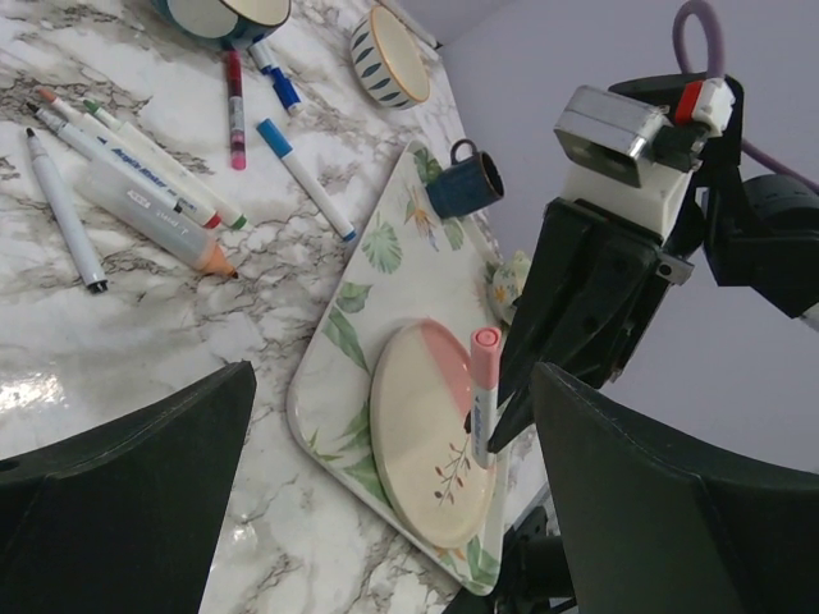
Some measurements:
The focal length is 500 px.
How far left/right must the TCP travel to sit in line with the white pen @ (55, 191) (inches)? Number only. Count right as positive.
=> -6.8
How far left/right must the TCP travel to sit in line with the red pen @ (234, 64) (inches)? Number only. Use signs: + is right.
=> -5.2
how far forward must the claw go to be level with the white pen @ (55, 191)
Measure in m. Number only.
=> 0.126
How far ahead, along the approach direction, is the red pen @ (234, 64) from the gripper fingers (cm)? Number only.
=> 31.6
